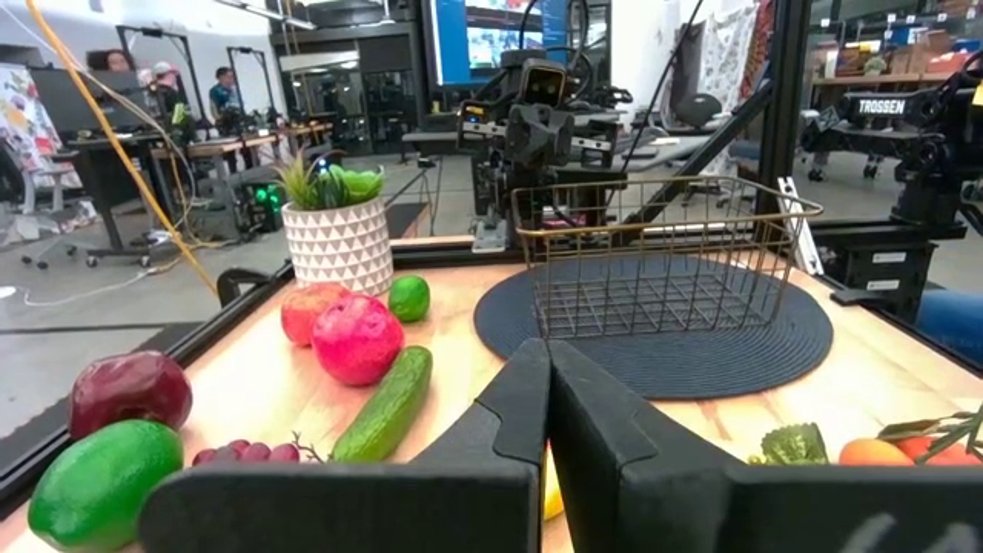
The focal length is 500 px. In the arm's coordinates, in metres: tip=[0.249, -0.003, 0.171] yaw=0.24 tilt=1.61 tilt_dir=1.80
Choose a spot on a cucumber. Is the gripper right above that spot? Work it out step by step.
Cucumber: at (366, 444)
Going straight down, the gripper lands: below the picture
Offset right in the picture ≈ -0.107 m
Offset up in the picture ≈ 0.184 m
Picture right, in the arm's axes = (cos(yaw), sin(yaw)) = (cos(0.24), sin(0.24)) = (0.971, 0.238)
Picture up, in the arm's axes = (-sin(yaw), cos(yaw)) = (-0.238, 0.971)
Move = offset right × picture right + offset up × picture up = -0.107 × (0.971, 0.238) + 0.184 × (-0.238, 0.971) = (-0.148, 0.153) m
Target = tip + move = (0.249, -0.003) + (-0.148, 0.153) = (0.101, 0.150) m
Distance to move = √((-0.148)² + 0.153²) = 0.213 m
Lined up (within 0.02 m)? 0.213 ≥ 0.02, so no
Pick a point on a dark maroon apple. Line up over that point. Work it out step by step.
Dark maroon apple: at (131, 386)
Going straight down, the gripper lands: below the picture
Offset right in the picture ≈ -0.288 m
Offset up in the picture ≈ 0.225 m
Picture right, in the arm's axes = (cos(yaw), sin(yaw)) = (cos(0.24), sin(0.24)) = (0.971, 0.238)
Picture up, in the arm's axes = (-sin(yaw), cos(yaw)) = (-0.238, 0.971)
Move = offset right × picture right + offset up × picture up = -0.288 × (0.971, 0.238) + 0.225 × (-0.238, 0.971) = (-0.333, 0.150) m
Target = tip + move = (0.249, -0.003) + (-0.333, 0.150) = (-0.084, 0.147) m
Distance to move = √((-0.333)² + 0.150²) = 0.365 m
Already lined up (within 0.02 m)? 0.365 ≥ 0.02, so no
